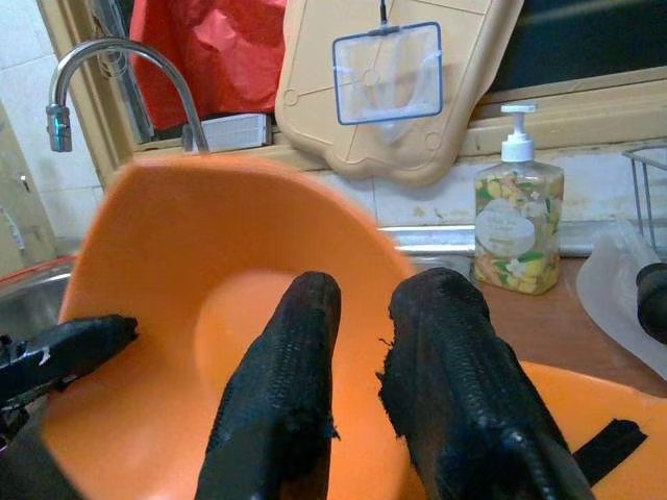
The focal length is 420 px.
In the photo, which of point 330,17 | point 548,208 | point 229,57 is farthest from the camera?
point 229,57

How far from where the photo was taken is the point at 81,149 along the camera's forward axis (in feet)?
2.63

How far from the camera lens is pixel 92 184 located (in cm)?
82.2

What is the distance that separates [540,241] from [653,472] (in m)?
0.23

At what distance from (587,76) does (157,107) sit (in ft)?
2.08

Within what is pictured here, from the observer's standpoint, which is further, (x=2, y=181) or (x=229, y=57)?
(x=2, y=181)

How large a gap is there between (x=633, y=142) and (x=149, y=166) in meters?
0.49

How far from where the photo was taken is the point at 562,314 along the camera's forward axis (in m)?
0.38

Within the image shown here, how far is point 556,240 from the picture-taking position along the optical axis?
0.40 meters

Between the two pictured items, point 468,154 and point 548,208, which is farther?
point 468,154

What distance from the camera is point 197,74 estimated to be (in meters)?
0.68

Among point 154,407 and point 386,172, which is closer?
point 154,407

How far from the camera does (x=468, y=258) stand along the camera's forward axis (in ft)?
1.65

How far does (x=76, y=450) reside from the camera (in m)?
0.23

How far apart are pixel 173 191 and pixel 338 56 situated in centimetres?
35.4

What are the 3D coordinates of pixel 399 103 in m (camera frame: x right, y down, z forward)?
(0.080, -0.168, 0.494)

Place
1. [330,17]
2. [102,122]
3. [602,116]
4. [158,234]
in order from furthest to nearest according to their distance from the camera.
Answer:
[102,122]
[330,17]
[602,116]
[158,234]

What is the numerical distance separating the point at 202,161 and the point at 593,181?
1.471 feet

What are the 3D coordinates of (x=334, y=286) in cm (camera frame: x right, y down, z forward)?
(0.0, 0.9, 9.3)

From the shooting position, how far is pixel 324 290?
0.288 feet

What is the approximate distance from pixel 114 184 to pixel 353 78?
1.166 ft

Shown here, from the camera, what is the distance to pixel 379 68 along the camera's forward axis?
19.43 inches

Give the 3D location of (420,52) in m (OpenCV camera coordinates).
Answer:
(0.101, -0.219, 0.474)
